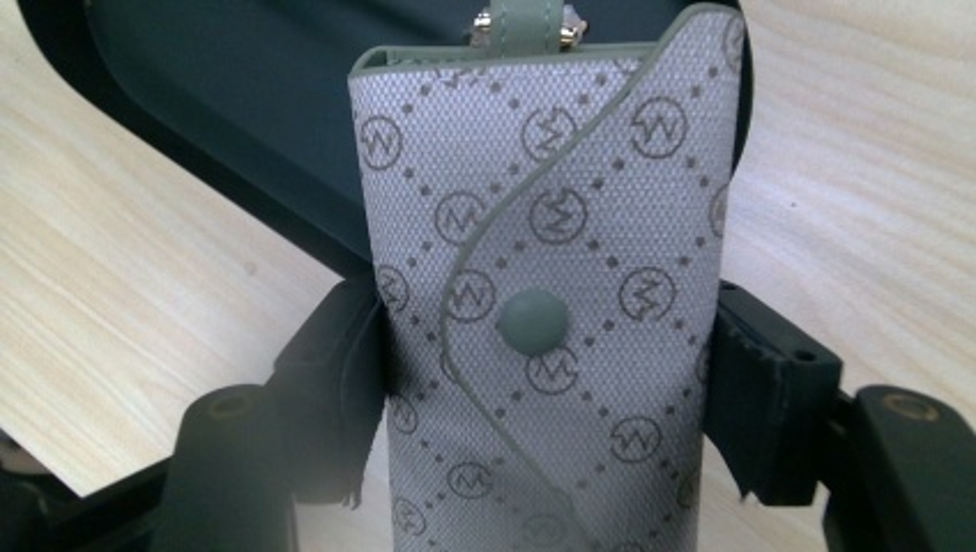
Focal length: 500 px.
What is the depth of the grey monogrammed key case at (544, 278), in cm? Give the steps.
Physical size ~ 5.3 cm
Edges: (376, 278), (717, 278)
Size in the image = 717 - 376 = 341 px
Depth = focal length * physical size / size in the image = 500 * 5.3 / 341 = 7.8 cm
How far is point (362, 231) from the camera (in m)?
0.201
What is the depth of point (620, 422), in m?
0.080
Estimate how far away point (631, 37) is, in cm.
17.4
